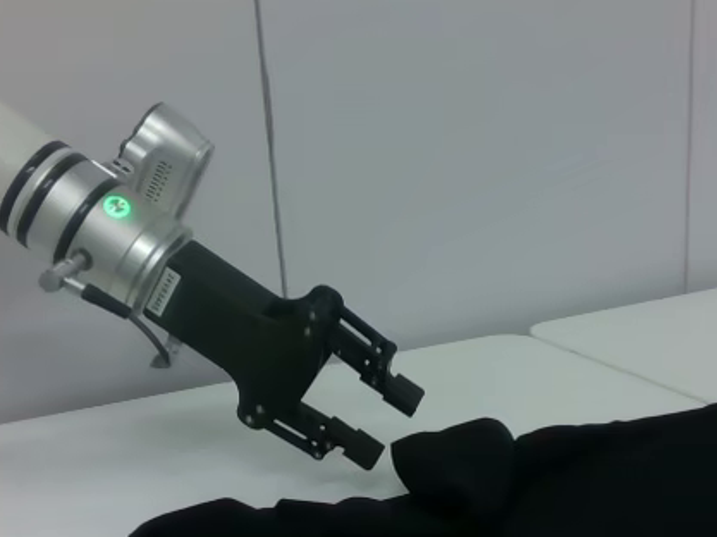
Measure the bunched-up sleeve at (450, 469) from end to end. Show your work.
True size ≈ 6.1 cm
Opposite edges: (396, 469), (511, 469)
Apparent size = 511 − 396 = 115 px
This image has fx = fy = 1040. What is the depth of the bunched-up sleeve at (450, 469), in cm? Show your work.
Depth = focal length × true size / apparent size = 1040 × 6.1 / 115 = 55.2 cm
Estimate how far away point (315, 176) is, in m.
0.808
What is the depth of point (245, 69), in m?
0.769
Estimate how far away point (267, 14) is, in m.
0.764
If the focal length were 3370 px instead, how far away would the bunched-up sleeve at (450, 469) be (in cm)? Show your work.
Depth = focal length × true size / apparent size = 3370 × 6.1 / 115 = 178.8 cm
